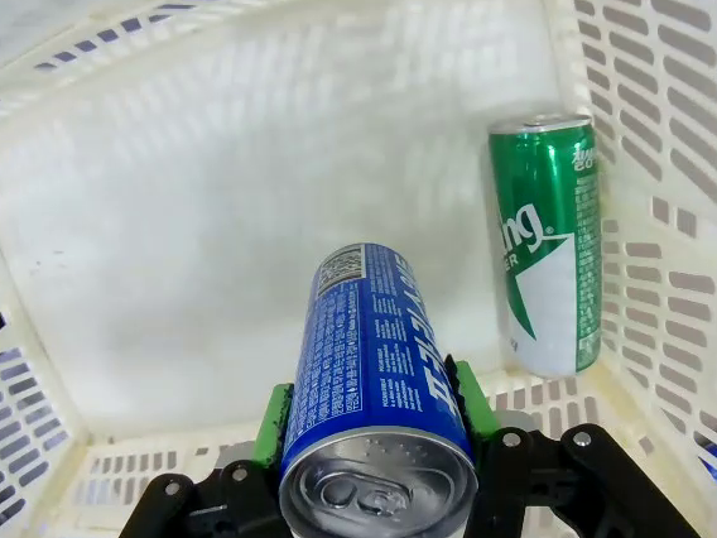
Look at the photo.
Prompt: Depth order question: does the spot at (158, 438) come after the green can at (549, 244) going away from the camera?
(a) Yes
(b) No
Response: (a)

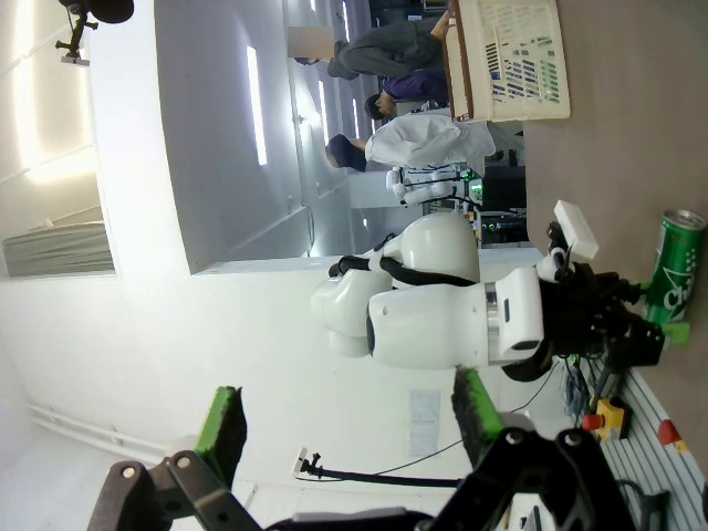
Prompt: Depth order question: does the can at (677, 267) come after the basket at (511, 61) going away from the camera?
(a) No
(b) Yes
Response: (a)

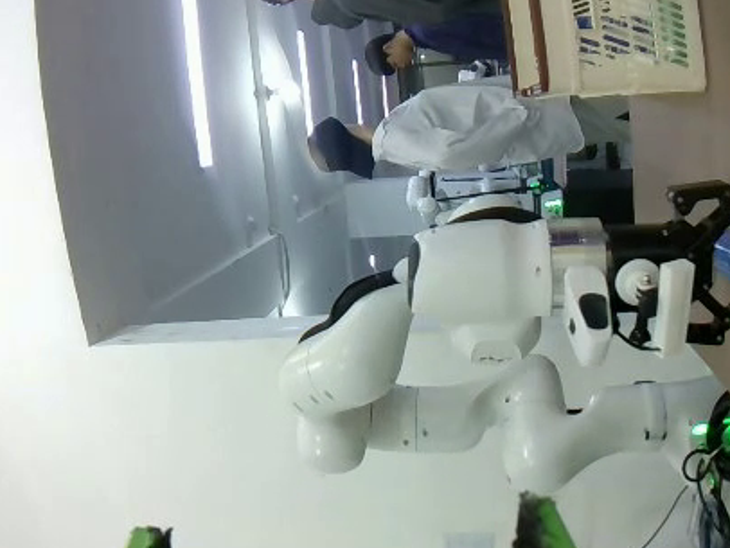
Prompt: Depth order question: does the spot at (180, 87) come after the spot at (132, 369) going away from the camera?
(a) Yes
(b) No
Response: (a)

